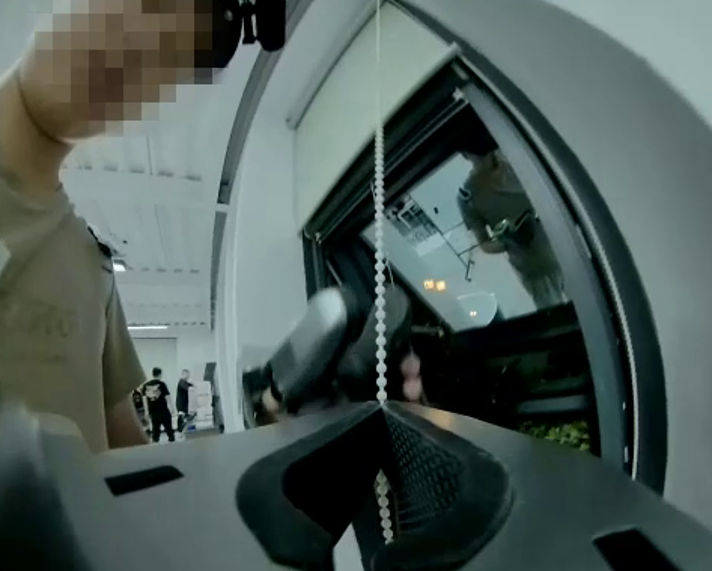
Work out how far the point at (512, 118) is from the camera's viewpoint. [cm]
27.8
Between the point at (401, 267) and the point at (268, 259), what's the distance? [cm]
61.1
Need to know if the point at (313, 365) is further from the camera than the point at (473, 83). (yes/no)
no
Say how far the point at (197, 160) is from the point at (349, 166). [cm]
144.4
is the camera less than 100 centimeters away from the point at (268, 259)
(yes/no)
yes
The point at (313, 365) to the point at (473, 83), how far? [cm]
55.9
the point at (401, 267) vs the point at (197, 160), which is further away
point at (197, 160)
